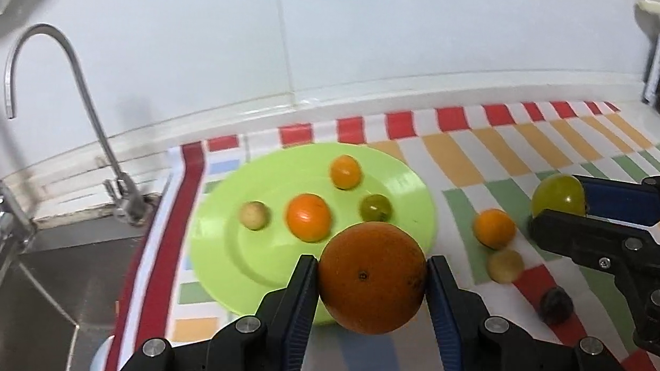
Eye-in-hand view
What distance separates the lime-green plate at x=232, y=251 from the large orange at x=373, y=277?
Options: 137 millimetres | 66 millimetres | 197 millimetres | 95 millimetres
197 millimetres
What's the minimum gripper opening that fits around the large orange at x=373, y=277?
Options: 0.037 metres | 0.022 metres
0.037 metres
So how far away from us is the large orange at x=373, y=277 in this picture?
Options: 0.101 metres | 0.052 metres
0.101 metres
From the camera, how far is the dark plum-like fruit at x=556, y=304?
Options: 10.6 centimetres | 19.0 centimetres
19.0 centimetres
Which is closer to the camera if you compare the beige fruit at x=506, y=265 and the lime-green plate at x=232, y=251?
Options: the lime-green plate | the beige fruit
the beige fruit
